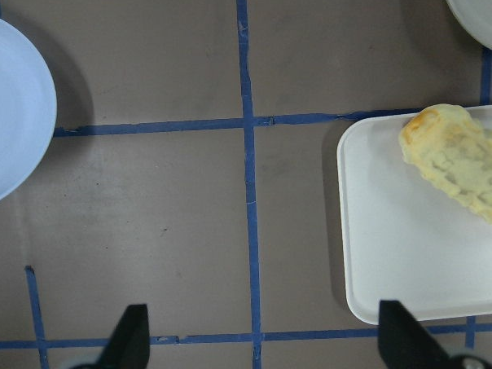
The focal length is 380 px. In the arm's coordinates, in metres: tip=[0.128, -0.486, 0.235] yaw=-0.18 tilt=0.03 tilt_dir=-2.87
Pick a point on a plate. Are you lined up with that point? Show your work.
Plate: at (13, 92)
Spot straight below the gripper: (251, 204)
Gap right in the image ≈ -0.242 m
Gap up in the image ≈ 0.121 m
Image right, in the arm's axes = (cos(yaw), sin(yaw)) = (cos(-0.18), sin(-0.18)) = (0.984, -0.179)
Image up, in the arm's axes = (-sin(yaw), cos(yaw)) = (0.179, 0.984)
Move = gap right × image right + gap up × image up = -0.242 × (0.984, -0.179) + 0.121 × (0.179, 0.984) = (-0.216, 0.162) m
New position = tip + move = (0.128, -0.486) + (-0.216, 0.162) = (-0.088, -0.324) m
Distance to move = √((-0.216)² + 0.162²) = 0.270 m
Lined up (within 0.02 m)? 0.270 ≥ 0.02, so no
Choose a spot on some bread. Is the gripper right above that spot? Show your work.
Bread: at (445, 142)
Spot straight below the gripper: (251, 204)
Gap right in the image ≈ 0.174 m
Gap up in the image ≈ 0.064 m
Image right, in the arm's axes = (cos(yaw), sin(yaw)) = (cos(-0.18), sin(-0.18)) = (0.984, -0.179)
Image up, in the arm's axes = (-sin(yaw), cos(yaw)) = (0.179, 0.984)
Move = gap right × image right + gap up × image up = 0.174 × (0.984, -0.179) + 0.064 × (0.179, 0.984) = (0.183, 0.032) m
New position = tip + move = (0.128, -0.486) + (0.183, 0.032) = (0.311, -0.454) m
Distance to move = √(0.183² + 0.032²) = 0.186 m
Lined up (within 0.02 m)? 0.186 ≥ 0.02, so no
